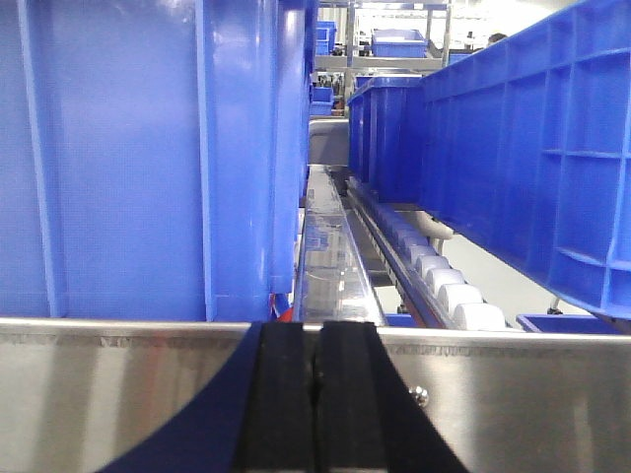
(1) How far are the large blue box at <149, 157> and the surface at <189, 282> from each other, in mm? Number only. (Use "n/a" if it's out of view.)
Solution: 60
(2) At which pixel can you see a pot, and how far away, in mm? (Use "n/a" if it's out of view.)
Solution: n/a
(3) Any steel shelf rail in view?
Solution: Yes.
